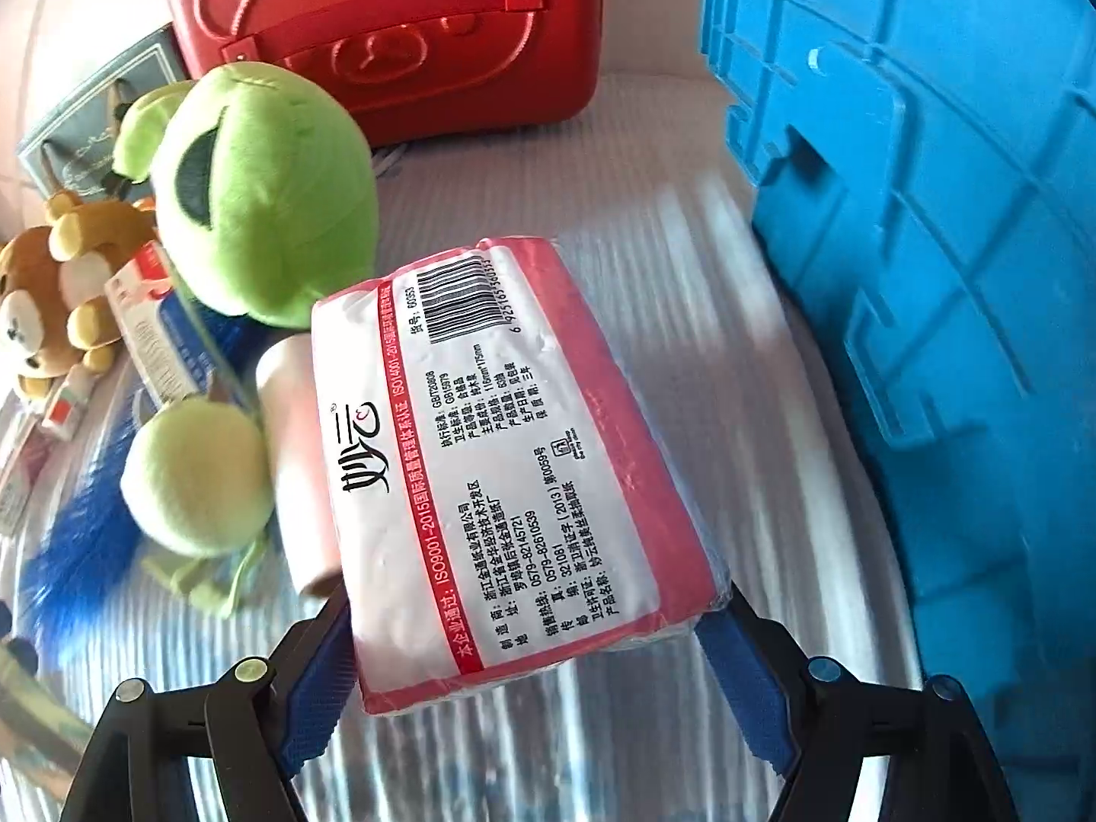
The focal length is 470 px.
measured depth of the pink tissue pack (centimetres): 9.2
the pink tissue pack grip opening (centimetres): 6.8
